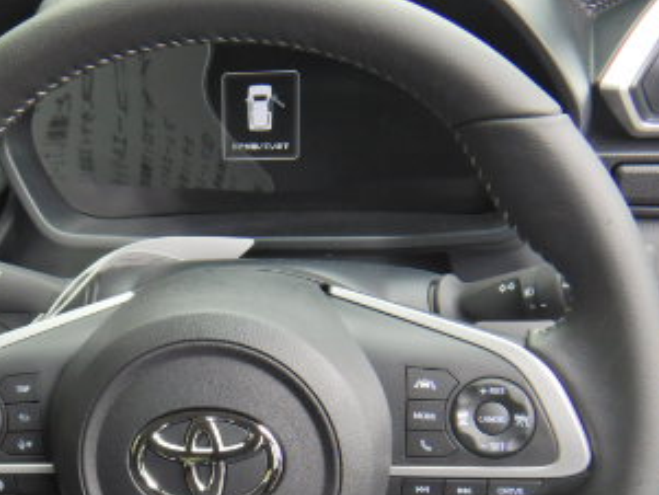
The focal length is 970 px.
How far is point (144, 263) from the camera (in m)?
0.482
